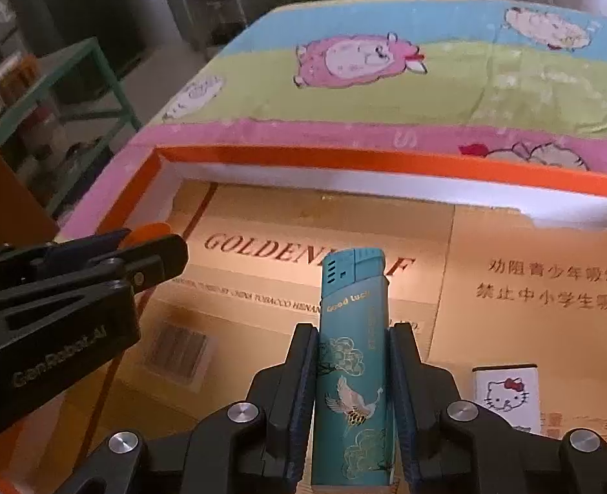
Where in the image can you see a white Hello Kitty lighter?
[505,394]

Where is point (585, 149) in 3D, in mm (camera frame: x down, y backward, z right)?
(-60, -195, 172)

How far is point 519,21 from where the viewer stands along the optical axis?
0.312 m

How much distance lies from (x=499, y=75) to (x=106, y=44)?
8.689ft

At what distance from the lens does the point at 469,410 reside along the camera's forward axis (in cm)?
7.7

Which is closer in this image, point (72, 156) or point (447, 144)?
point (447, 144)

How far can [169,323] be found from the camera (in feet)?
0.637

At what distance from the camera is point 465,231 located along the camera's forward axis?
181 mm

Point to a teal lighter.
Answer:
(353, 371)

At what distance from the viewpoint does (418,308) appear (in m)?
0.164

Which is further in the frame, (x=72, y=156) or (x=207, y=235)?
(x=72, y=156)

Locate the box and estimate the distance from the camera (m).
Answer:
(415, 171), 0.185 m

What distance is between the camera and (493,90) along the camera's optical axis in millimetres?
248

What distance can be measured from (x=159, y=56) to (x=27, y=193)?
2475 millimetres

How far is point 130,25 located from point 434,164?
2.849 meters

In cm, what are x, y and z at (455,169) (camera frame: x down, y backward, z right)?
(-3.6, -17.5, 7.1)

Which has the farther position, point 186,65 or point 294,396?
point 186,65

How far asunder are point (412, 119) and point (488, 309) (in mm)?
146

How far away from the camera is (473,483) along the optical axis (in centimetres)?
5.9

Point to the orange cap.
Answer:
[150, 231]

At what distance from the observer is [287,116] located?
0.286m
